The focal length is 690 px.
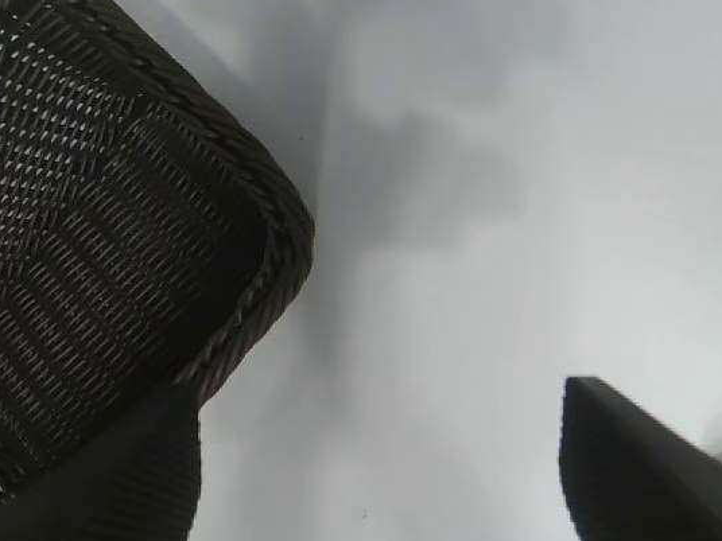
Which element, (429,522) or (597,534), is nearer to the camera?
(597,534)

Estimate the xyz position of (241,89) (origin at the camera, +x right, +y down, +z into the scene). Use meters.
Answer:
(-0.062, -0.095, 0.361)

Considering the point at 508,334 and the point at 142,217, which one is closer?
the point at 508,334

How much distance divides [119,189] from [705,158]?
0.944 feet

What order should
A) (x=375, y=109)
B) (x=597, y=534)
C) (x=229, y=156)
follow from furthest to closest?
(x=375, y=109), (x=229, y=156), (x=597, y=534)

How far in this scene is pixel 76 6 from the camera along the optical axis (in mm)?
283

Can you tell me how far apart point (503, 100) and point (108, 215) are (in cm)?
21.7

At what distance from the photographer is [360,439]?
12.96 inches

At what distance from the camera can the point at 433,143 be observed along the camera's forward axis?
12.86 inches

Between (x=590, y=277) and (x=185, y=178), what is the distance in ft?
0.69

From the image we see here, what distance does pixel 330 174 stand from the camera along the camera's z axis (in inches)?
13.48

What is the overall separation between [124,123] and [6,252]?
9.3 cm

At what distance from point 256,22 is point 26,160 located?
5.39 inches

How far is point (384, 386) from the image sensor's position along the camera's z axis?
327 millimetres

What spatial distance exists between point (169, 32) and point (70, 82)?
63 millimetres

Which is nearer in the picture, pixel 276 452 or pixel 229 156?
pixel 229 156

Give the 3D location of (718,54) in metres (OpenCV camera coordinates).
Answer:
(0.151, -0.091, 0.290)

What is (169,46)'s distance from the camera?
376 mm

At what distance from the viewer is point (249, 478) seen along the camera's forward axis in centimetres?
34.5

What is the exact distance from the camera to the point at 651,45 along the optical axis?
0.30m

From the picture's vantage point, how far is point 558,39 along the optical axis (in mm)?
311

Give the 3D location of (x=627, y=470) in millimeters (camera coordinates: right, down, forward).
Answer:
(36, 27, 94)

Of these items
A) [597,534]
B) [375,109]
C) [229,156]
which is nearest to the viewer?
[597,534]
